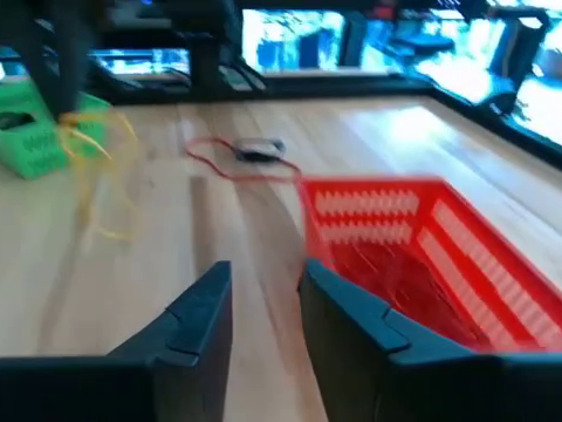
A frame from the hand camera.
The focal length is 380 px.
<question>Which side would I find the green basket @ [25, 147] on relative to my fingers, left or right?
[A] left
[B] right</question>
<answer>[A]</answer>
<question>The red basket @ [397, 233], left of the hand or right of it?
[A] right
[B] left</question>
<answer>[A]</answer>
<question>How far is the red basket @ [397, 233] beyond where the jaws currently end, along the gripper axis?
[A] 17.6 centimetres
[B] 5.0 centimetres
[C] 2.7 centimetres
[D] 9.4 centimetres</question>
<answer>[A]</answer>
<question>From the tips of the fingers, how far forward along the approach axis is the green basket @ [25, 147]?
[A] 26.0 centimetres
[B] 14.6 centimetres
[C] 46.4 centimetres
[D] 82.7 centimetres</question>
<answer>[A]</answer>
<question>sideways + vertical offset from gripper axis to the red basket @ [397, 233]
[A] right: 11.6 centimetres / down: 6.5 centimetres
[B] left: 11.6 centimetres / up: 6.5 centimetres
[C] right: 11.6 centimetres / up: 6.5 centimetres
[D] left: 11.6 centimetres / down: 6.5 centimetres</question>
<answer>[A]</answer>
